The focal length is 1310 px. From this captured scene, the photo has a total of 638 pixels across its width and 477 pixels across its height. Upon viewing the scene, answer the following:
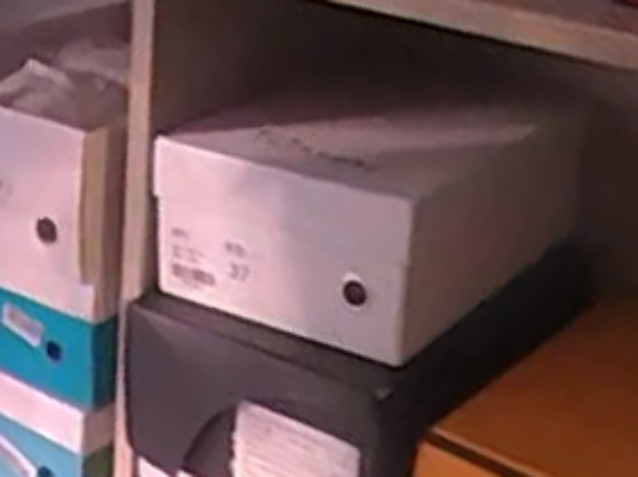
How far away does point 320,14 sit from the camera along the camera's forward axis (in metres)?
1.093

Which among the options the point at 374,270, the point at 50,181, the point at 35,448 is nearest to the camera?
the point at 374,270

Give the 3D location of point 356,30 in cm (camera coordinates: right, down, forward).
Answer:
(3.0, -17.0, 108.1)

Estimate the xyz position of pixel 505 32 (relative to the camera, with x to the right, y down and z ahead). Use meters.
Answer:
(0.105, -0.116, 0.751)

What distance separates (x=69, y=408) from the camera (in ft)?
3.370

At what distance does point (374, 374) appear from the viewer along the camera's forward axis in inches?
34.17

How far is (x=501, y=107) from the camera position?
1018 millimetres

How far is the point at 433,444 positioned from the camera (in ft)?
2.808

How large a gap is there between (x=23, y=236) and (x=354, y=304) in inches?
10.83

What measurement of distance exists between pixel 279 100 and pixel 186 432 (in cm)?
34.7

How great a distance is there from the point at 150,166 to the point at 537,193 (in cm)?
29.3

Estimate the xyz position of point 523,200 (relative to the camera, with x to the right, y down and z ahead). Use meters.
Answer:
(0.153, -0.029, 1.000)

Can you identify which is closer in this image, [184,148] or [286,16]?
[184,148]

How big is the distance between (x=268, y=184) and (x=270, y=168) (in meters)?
0.012

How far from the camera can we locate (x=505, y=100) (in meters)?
1.014

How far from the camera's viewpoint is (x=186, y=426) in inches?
37.09

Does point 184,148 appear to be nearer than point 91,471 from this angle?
Yes

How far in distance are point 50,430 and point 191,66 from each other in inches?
14.07

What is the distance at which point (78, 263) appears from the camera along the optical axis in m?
0.963

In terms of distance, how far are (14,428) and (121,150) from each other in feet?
0.960

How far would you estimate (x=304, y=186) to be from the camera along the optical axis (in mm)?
866

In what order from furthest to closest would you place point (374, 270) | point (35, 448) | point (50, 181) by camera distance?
1. point (35, 448)
2. point (50, 181)
3. point (374, 270)
